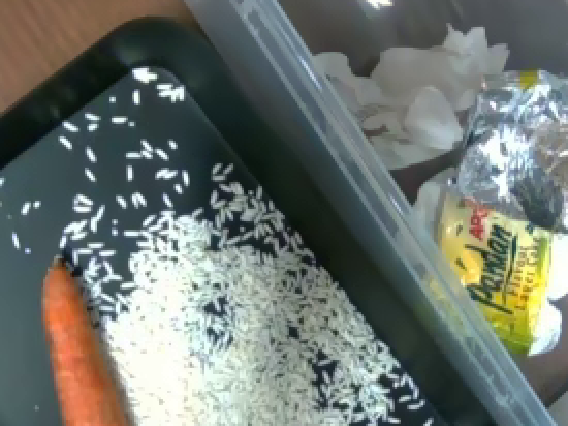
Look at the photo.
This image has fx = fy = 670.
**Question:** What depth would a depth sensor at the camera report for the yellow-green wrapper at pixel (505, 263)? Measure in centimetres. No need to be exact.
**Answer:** 31 cm

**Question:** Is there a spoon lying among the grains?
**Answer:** No, there's no spoon.

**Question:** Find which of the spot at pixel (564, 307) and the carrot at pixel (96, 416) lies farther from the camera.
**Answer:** The spot at pixel (564, 307)

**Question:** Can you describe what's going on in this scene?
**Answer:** A dark tray holds a heap of white, rice-like grains, with an orange carrot lying at its left side. Beside it is a clear plastic container with crumpled white paper, shiny foil and a yellow-green wrapper in it. Both sit on a brown surface.

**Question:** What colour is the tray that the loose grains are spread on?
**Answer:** Black.

